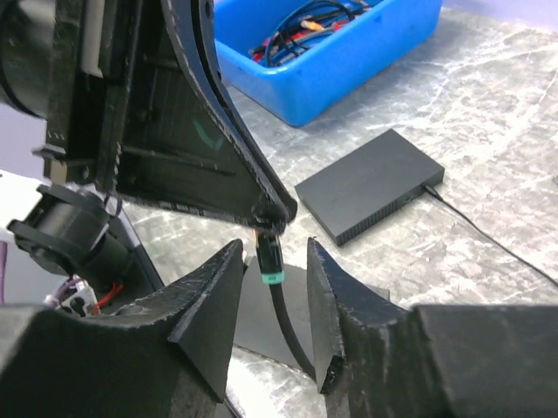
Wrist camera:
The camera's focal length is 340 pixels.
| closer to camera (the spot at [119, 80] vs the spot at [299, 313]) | spot at [119, 80] |
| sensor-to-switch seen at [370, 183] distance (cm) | 42 |
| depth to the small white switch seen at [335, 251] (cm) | No small white switch visible |
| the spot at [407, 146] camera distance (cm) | 44 |
